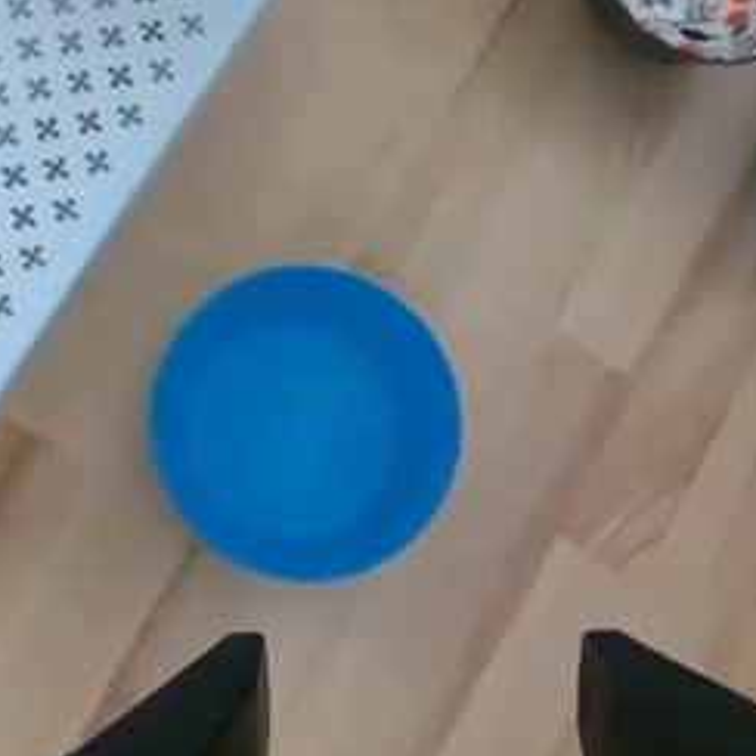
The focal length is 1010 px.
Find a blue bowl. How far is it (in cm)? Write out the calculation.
Pixel: (308, 407)
Edges: (306, 268), (306, 580)
Size in pixels = 580 - 268 = 312 px
Real size ≈ 12.1 cm
Distance = focal length × real size / size in pixels = 1010 × 12.1 / 312 = 39.2 cm
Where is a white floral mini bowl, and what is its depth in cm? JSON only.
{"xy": [720, 4], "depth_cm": 45.6}
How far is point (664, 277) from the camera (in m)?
0.47
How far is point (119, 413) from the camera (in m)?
0.41
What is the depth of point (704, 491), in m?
0.47
